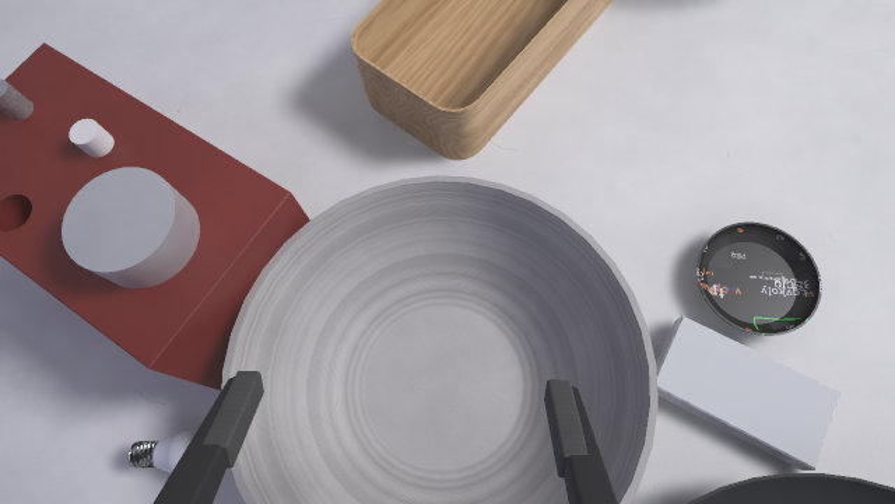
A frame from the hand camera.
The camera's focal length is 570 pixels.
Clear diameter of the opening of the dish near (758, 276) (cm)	5.6
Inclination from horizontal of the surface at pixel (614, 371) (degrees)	57
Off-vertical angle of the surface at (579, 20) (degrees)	0
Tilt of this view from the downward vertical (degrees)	21
